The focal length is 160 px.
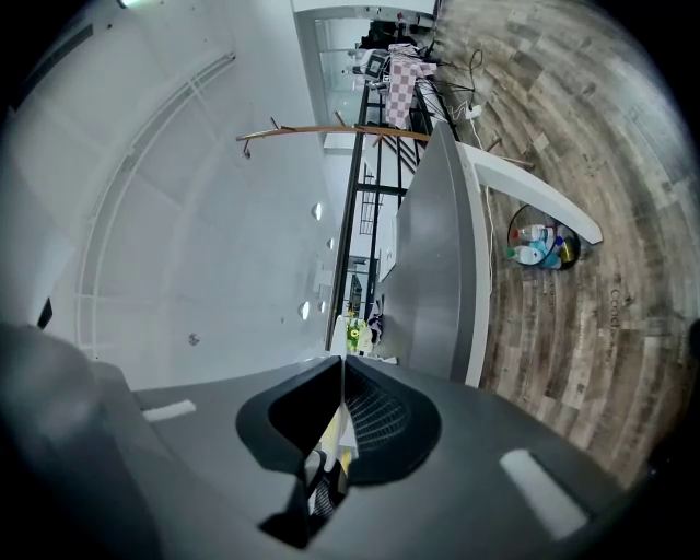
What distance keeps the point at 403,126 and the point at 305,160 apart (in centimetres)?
281.8

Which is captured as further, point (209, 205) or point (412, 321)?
point (209, 205)

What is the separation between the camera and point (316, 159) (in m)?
4.10

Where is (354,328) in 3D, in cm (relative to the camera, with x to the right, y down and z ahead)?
(4.2, 24.4, 75.7)

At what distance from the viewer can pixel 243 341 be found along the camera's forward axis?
3236 millimetres

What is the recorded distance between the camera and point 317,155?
405.8 cm

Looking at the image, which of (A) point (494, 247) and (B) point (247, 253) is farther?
(B) point (247, 253)

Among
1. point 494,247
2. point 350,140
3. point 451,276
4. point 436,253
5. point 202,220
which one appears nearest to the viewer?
point 451,276

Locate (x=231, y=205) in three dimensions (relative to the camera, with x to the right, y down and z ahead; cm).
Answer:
(-222.6, -139.6, 269.3)

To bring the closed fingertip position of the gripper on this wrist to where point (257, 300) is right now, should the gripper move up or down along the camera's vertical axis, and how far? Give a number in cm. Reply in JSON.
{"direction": "down", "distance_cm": 51.5}

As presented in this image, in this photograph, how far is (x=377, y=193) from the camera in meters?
1.21

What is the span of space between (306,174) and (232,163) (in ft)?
7.41

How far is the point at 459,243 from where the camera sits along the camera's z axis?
0.577 feet

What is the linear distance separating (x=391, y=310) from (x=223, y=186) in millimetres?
3540

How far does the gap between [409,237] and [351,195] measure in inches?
36.46

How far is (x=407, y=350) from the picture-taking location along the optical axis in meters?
0.30

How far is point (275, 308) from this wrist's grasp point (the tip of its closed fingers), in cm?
477.3

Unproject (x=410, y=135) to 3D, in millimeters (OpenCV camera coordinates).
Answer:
(342, -749, 681)

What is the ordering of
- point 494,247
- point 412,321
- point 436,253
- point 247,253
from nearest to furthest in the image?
point 436,253
point 412,321
point 494,247
point 247,253

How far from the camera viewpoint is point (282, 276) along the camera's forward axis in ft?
15.20

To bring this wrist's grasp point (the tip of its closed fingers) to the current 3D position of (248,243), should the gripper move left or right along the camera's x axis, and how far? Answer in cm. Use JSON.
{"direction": "left", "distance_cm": 214.1}

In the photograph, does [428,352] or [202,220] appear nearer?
[428,352]

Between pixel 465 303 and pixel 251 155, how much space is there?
13.218 feet

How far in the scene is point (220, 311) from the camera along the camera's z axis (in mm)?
2684

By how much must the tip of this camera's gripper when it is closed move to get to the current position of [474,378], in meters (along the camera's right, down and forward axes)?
(0.154, 0.065, 0.038)

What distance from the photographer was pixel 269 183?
3384 mm

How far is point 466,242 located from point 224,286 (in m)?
3.62
